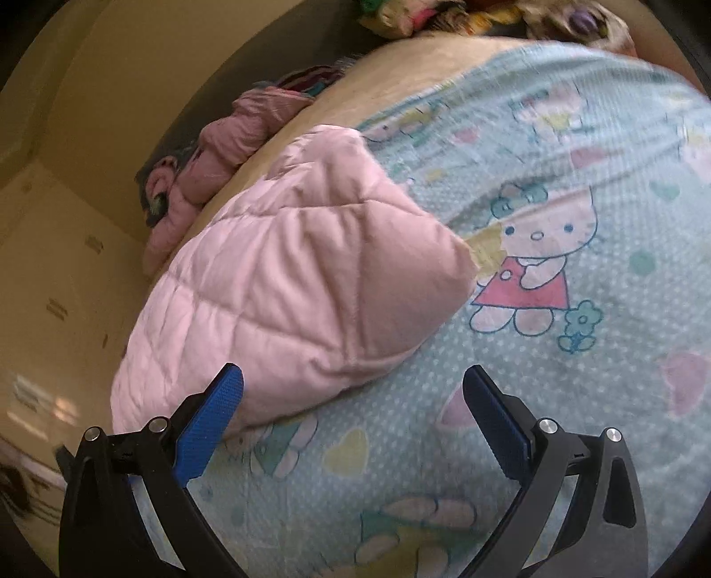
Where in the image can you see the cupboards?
(58, 276)

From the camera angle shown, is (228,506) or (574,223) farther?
(228,506)

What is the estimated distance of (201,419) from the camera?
0.07m

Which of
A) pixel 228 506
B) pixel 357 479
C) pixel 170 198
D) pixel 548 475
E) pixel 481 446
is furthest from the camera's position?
pixel 170 198

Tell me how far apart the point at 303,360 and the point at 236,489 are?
16.0 centimetres

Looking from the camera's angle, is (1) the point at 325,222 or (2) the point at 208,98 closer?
(1) the point at 325,222

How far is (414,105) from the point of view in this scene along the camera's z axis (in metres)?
0.30

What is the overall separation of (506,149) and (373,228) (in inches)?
6.50

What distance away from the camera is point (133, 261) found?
2067 mm

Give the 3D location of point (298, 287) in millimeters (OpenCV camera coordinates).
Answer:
(-27, -2, 132)

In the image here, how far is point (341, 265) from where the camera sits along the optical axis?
12.3 centimetres

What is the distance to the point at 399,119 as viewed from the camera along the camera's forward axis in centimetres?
29.8

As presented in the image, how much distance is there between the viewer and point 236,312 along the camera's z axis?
0.15m

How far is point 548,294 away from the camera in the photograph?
0.11m

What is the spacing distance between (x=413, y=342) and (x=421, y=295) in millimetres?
26

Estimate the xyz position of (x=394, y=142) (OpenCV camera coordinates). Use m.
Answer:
(0.051, -0.187, 0.301)

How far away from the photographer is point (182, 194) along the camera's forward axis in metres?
1.19

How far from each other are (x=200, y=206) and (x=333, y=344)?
1477 mm
